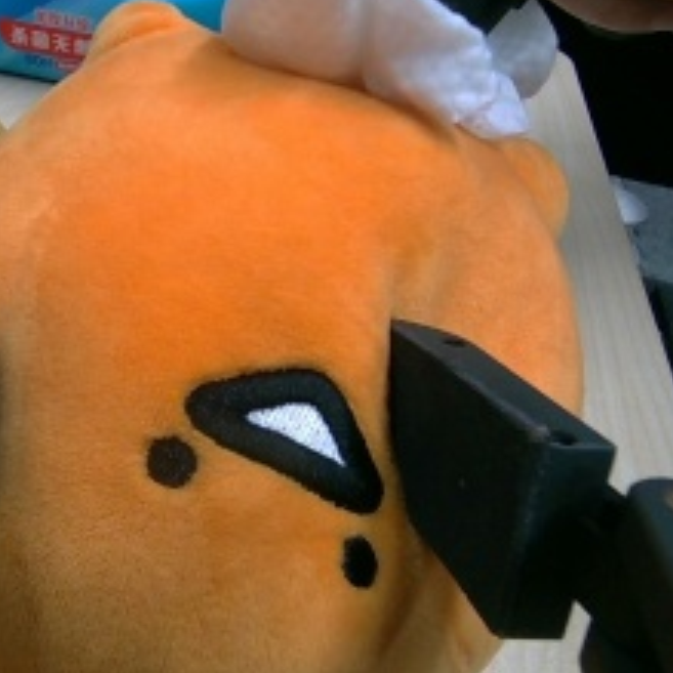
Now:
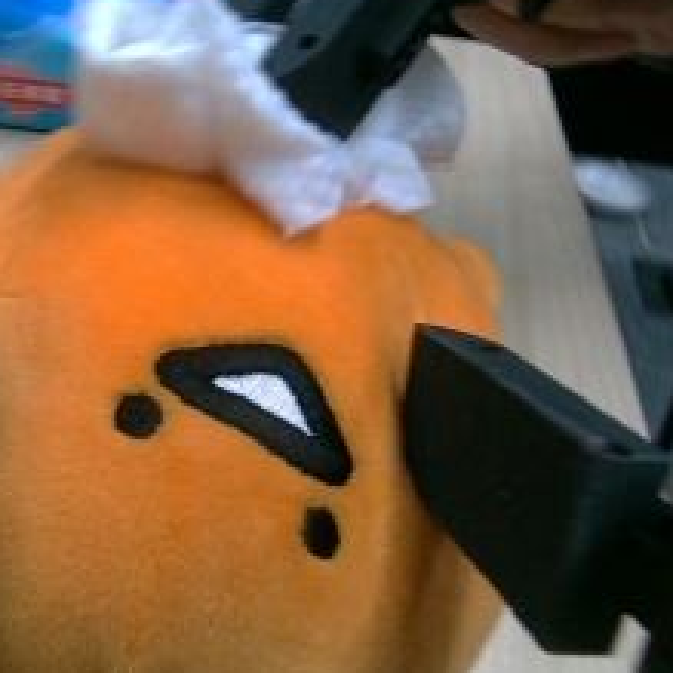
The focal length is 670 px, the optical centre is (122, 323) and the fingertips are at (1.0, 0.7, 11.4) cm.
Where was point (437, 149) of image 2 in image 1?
[527, 83]
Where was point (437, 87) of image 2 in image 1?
[533, 27]
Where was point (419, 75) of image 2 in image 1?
[521, 14]
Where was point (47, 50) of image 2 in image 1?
[101, 5]
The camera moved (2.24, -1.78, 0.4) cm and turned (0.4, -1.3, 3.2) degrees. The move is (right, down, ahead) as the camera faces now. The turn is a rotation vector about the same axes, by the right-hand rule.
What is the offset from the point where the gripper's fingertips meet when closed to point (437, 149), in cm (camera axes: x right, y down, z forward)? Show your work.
Match in image 1: (527, 83)
Lens distortion: small
With the camera's turn undone = (527, 83) rotated by (-0.4, 1.3, -3.2) degrees = (533, 62)
Shift in x = 533 - 437 = 96 px
Pixels from centre = 533 - 122 = 411 px
Depth = (focal length · move right - pixels from centre · move ahead) / shift = (670 · 2.24 - 411 · 0.4) / 96 = (1500.8 - 164.4) / 96 = 1336.4 / 96 = 13.9 cm
Right of the camera = (x - centre x) · depth / focal length = (437 - 122) · 13.9 / 670 = 6.5 cm
Down from the camera = (y - centre y) · depth / focal length = (149 - 323) · 13.9 / 670 = -3.6 cm
Offset = (right, down, depth) - fingertips = (6.5, -3.6, 13.9) - (1.0, 0.7, 11.4) = (5.5, -4.3, 2.5) cm
Would closing now pinch that exact spot? no
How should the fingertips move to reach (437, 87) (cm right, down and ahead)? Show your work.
Match in image 1: (533, 27)
Lens distortion: small
With the camera's turn undone = (533, 27) rotated by (-0.4, 1.3, -3.2) degrees = (536, 5)
Shift in x = 536 - 437 = 99 px
Pixels from centre = 536 - 122 = 414 px
Depth = (focal length · move right - pixels from centre · move ahead) / shift = (670 · 2.24 - 414 · 0.4) / 99 = (1500.8 - 165.6) / 99 = 1335.2 / 99 = 13.5 cm
Right of the camera = (x - centre x) · depth / focal length = (437 - 122) · 13.5 / 670 = 6.3 cm
Down from the camera = (y - centre y) · depth / focal length = (87 - 323) · 13.5 / 670 = -4.8 cm
Offset = (right, down, depth) - fingertips = (6.3, -4.8, 13.5) - (1.0, 0.7, 11.4) = (5.3, -5.5, 2.1) cm
Would closing now pinch that exact spot? no
